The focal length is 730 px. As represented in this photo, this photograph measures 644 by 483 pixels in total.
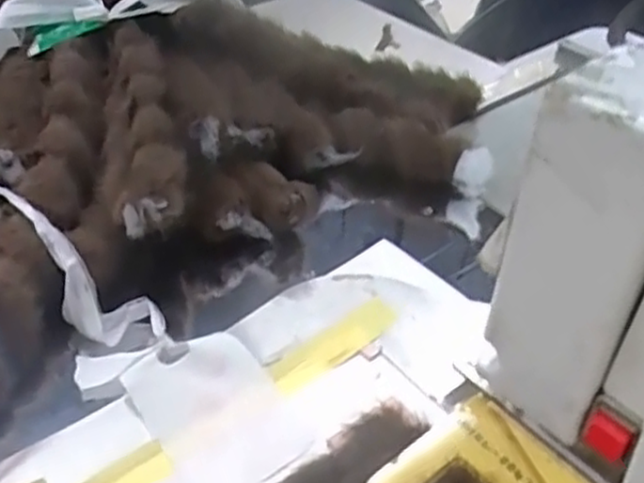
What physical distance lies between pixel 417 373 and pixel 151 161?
21.1 cm

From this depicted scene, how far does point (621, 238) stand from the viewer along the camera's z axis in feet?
0.71

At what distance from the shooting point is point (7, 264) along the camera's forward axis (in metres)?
0.43

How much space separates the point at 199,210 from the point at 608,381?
0.29 meters

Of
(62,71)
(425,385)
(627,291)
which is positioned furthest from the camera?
(62,71)

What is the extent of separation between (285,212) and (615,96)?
32.3cm

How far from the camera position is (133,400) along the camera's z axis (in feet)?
1.36

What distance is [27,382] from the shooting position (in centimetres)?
42.1

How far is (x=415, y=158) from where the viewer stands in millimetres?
590

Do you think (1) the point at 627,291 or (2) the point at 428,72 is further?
(2) the point at 428,72

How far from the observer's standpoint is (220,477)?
383 millimetres

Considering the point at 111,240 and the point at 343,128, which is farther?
the point at 343,128

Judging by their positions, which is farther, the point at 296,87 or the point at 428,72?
the point at 428,72

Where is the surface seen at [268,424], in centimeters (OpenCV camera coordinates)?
(-3.0, 9.9, 41.1)

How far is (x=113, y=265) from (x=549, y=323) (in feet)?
1.00

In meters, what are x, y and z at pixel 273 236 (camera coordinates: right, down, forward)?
(-0.035, -0.004, 0.512)

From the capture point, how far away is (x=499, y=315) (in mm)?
269

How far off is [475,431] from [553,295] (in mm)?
169

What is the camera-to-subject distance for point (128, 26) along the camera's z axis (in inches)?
23.12

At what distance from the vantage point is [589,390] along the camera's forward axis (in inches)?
10.06

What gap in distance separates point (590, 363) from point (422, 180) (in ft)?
1.17

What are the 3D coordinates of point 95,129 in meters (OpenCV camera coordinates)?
(-0.165, -0.082, 0.516)

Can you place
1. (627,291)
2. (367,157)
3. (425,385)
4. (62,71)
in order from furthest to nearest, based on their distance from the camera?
(367,157) → (62,71) → (425,385) → (627,291)
